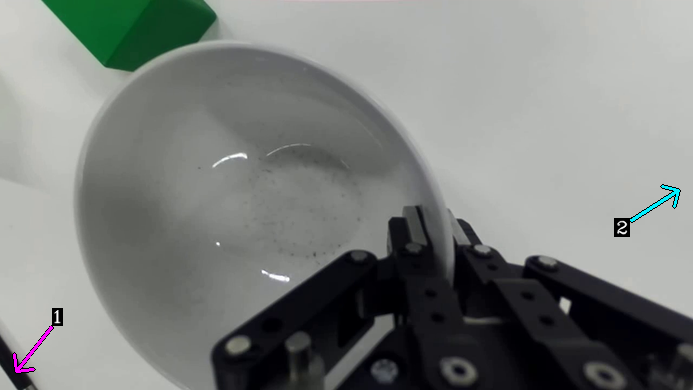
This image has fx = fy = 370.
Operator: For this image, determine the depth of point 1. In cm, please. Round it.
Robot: approximately 31 centimeters
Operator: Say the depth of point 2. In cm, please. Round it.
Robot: approximately 20 centimeters
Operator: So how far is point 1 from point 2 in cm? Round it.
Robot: approximately 49 centimeters
